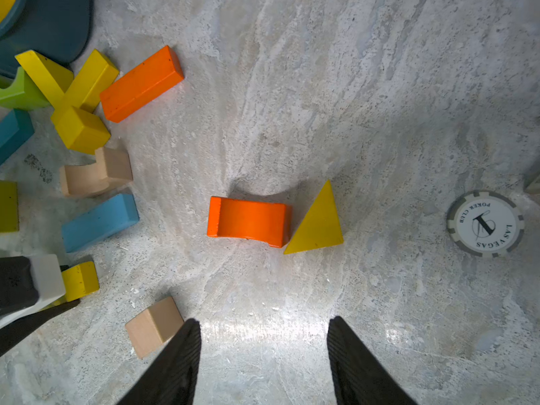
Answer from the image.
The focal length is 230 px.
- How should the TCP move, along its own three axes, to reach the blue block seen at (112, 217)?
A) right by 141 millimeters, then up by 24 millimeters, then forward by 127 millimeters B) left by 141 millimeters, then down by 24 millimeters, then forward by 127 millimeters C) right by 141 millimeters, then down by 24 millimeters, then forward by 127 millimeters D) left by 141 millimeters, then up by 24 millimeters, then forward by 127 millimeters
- B)
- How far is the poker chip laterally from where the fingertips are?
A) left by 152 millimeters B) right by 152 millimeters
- B)
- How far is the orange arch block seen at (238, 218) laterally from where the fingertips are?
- left by 15 millimeters
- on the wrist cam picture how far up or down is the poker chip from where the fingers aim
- up by 7 millimeters
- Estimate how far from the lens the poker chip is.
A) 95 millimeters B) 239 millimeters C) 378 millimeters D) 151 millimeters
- D)
